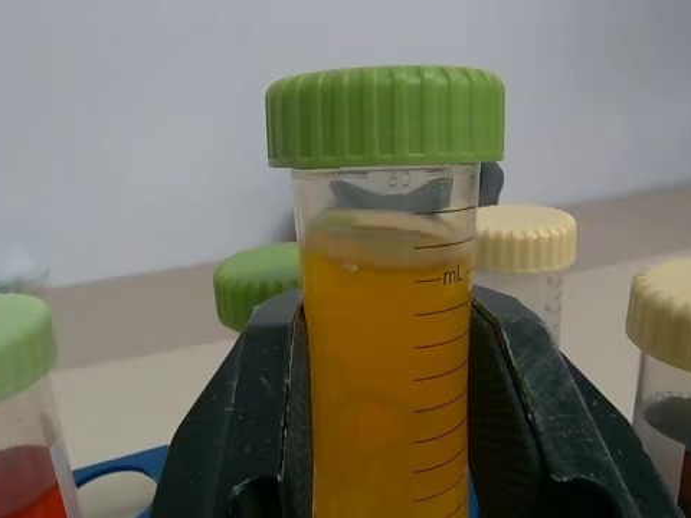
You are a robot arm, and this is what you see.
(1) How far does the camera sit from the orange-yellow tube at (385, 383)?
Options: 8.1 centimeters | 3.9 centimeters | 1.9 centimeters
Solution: 8.1 centimeters
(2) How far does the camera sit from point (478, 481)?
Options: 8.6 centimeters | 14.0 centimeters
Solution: 8.6 centimeters
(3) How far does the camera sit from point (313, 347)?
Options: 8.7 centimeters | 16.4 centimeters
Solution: 8.7 centimeters
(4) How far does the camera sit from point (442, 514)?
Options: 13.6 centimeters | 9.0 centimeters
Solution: 9.0 centimeters
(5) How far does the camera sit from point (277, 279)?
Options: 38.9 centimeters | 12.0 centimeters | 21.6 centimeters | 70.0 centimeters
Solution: 12.0 centimeters
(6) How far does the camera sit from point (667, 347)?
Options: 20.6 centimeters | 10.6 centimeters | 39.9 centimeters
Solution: 10.6 centimeters
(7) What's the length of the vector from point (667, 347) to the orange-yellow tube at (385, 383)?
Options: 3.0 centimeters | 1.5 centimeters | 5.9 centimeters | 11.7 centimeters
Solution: 5.9 centimeters
